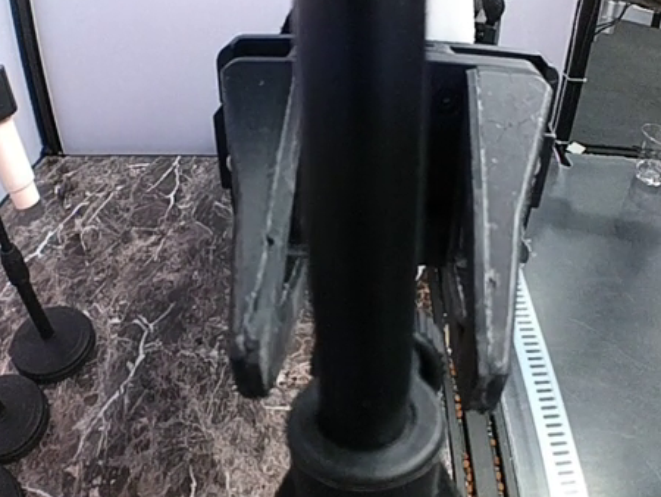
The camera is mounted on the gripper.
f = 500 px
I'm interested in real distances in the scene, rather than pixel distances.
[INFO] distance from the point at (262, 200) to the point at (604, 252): 27.3 inches
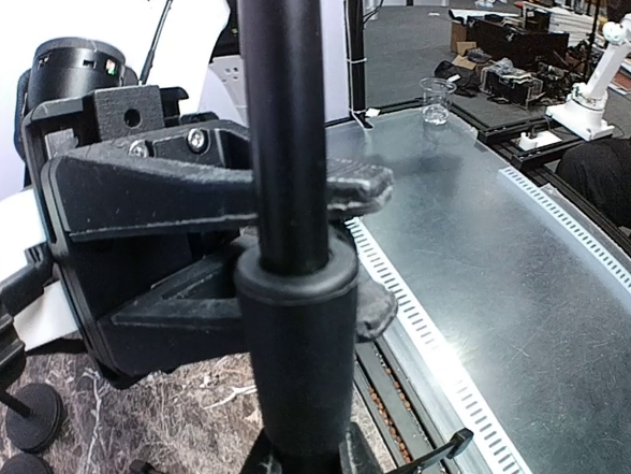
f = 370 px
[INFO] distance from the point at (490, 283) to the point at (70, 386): 24.6 inches
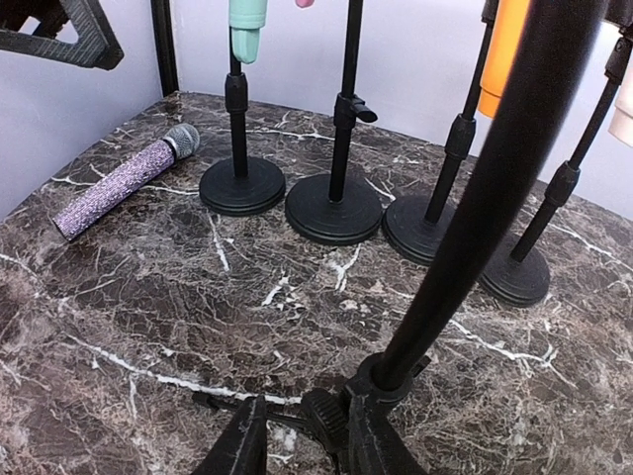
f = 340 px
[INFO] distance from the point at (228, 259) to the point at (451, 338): 9.1 inches
